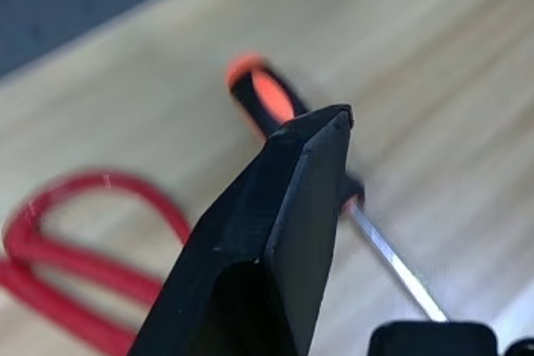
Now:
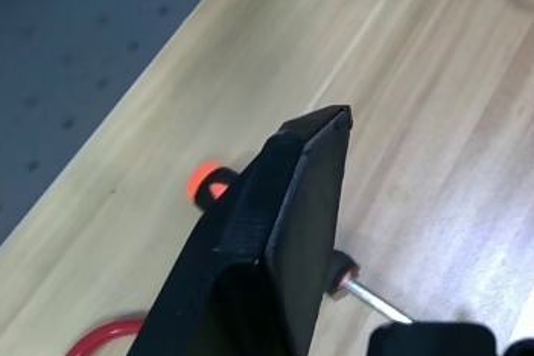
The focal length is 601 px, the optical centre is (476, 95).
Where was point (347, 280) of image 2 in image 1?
[353, 207]
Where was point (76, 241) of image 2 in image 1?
[95, 88]
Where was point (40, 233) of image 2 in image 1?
[63, 70]
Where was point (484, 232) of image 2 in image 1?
[500, 209]
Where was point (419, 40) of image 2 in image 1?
[489, 20]
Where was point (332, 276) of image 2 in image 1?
[337, 198]
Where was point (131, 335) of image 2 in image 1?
[114, 191]
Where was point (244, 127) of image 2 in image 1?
[296, 40]
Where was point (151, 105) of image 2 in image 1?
out of view
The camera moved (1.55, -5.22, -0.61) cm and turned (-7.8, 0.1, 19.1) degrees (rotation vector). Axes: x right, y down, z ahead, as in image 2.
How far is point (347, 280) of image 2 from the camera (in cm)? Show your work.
Same point in image 1: (353, 207)
Lens distortion: small
Corrected for the turn = (353, 207) rotated by (7.8, -0.1, -19.1) degrees = (384, 159)
Parallax in y = 159 - 280 = -121 px
Pixels from centre = 159 - 95 = 64 px
Depth = (focal length * move down - pixels from centre * move ahead) / parallax = (601 * (-5.22) - 64 * (-0.61)) / (-121) = (-3137.22 - (-39.04)) / (-121) = -3098.18 / (-121) = 25.6 cm
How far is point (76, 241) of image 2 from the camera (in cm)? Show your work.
Same point in image 1: (95, 88)
Lens distortion: small
Corrected for the turn = (95, 88) rotated by (7.8, -0.1, -19.1) degrees = (100, 133)
Parallax in y = 133 - 241 = -108 px
Pixels from centre = 133 - 95 = 38 px
Depth = (focal length * move down - pixels from centre * move ahead) / parallax = (601 * (-5.22) - 38 * (-0.61)) / (-108) = (-3137.22 - (-23.18)) / (-108) = -3114.04 / (-108) = 28.8 cm
